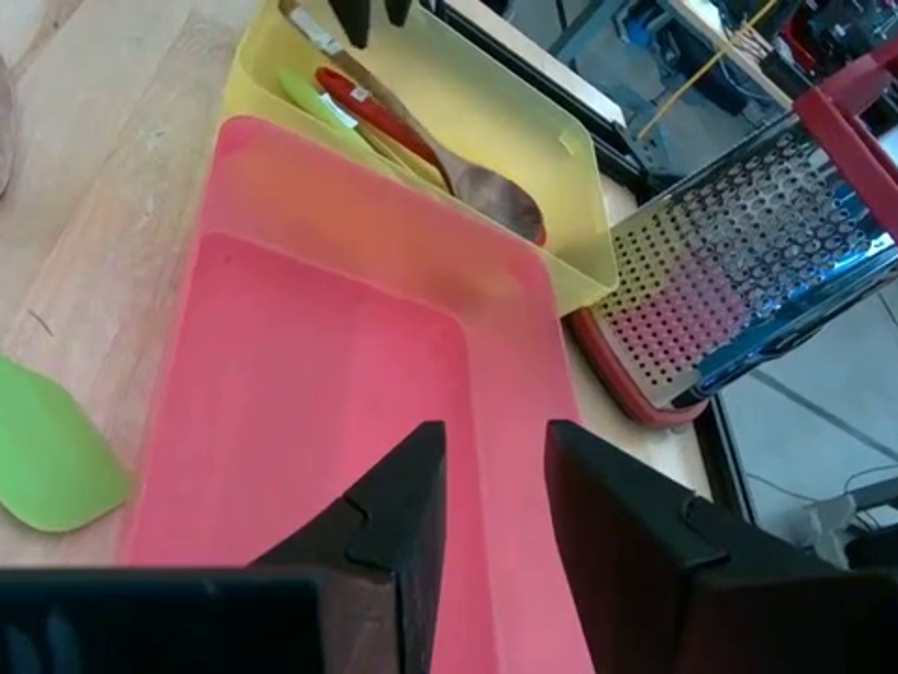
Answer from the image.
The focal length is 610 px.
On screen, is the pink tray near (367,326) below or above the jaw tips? Above.
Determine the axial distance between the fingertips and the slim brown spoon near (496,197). ~33.9cm.
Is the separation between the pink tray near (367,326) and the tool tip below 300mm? Yes.
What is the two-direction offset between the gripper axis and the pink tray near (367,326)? 4.9cm left / 5.7cm down.
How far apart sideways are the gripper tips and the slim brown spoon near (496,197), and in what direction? 3.1cm right.
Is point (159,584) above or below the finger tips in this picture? Below.
